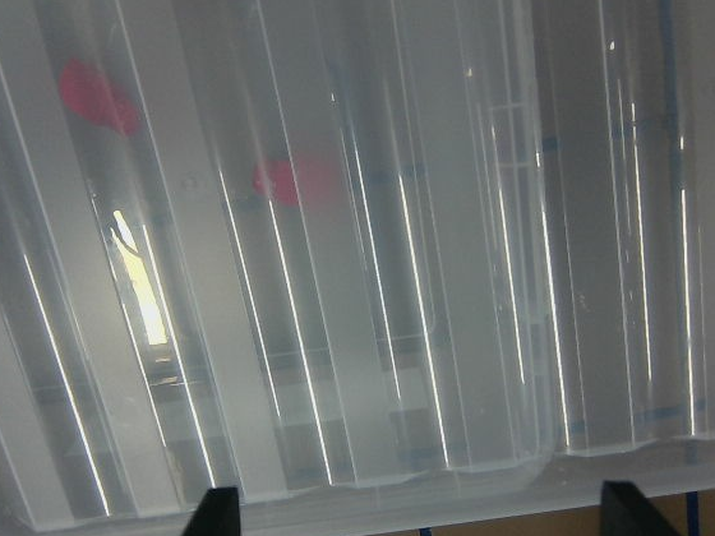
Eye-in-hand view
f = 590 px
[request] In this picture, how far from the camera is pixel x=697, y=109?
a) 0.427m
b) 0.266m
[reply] b)
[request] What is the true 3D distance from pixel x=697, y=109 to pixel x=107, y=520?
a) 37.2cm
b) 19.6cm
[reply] a)
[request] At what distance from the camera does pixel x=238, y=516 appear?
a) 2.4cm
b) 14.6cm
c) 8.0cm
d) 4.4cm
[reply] b)
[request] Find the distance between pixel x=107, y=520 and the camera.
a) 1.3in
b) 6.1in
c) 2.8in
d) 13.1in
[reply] d)
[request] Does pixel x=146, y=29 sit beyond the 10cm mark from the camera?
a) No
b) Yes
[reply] b)
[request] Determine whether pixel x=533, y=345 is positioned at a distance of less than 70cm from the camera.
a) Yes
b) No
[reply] a)
